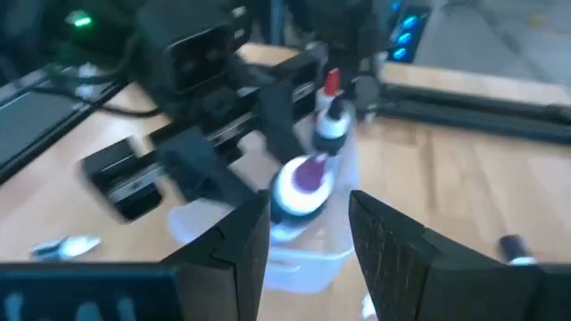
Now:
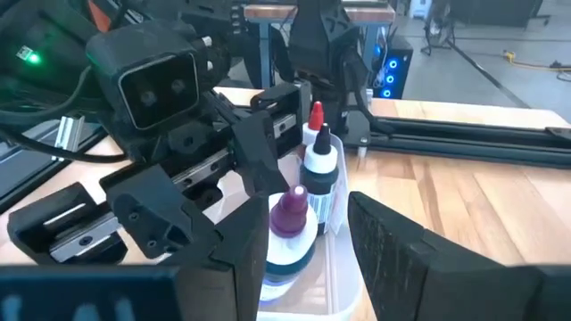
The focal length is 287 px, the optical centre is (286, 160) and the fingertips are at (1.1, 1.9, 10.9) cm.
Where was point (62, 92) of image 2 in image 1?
[108, 54]
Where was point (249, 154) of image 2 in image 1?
[271, 119]
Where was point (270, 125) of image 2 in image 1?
[291, 92]
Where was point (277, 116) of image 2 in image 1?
[297, 84]
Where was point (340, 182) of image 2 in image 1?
[347, 146]
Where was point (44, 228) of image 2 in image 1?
[101, 173]
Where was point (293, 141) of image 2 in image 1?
[308, 106]
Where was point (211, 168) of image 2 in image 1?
[237, 128]
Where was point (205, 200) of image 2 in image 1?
[228, 156]
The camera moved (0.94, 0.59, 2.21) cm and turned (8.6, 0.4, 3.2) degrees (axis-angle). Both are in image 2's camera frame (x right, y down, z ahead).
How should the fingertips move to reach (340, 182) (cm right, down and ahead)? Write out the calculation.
In image 1: (347, 146)
Lens distortion: small
Without the rotation = (347, 146) rotated by (-8.6, -0.4, -3.2) degrees = (345, 186)
Disparity in x = 345 - 340 = 5 px, too small to triangulate
Depth by eye ≈ 25.9 cm
Right of the camera = (x - centre x) × depth / focal length = (340 - 286) × 25.9 / 287 = 4.9 cm
Down from the camera = (y - centre y) × depth / focal length = (182 - 160) × 25.9 / 287 = 2.0 cm
From the fingertips = (right, down, depth) - fingertips = (4.9, 2.0, 25.9) - (1.1, 1.9, 10.9) = (3.8, 0.1, 15.0) cm
Is that point where the fingertips would close? no
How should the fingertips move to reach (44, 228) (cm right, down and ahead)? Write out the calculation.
In image 1: (101, 173)
Lens distortion: small
Without the rotation = (101, 173) rotated by (-8.6, -0.4, -3.2) degrees = (96, 228)
Disparity in x = 96 - 44 = 52 px
Pixels from centre = 96 - 286 = -190 px
Depth = (focal length × move right - pixels from centre × move ahead) / disparity = (287 × 0.94 - (-190) × 2.21) / 52 = (269.78 - (-419.9)) / 52 = 689.68 / 52 = 13.3 cm
Right of the camera ≈ -11.4 cm
Down from the camera ≈ 3.2 cm
From the fingertips = (right, down, depth) - fingertips = (-11.4, 3.2, 13.3) - (1.1, 1.9, 10.9) = (-12.5, 1.3, 2.4) cm
Is that point where the fingertips would close? no
